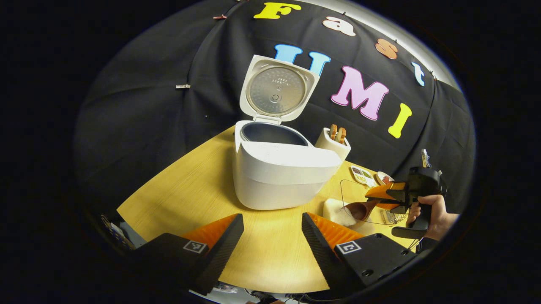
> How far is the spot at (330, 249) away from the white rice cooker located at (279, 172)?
167 millimeters
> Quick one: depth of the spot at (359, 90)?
596 millimeters
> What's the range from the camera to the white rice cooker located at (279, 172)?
227 millimeters
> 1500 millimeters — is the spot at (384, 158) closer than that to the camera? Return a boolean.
True
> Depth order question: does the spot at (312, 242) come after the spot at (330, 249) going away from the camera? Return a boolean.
True
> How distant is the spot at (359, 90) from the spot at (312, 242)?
877 millimeters
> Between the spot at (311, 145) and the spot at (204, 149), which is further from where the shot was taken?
The spot at (204, 149)
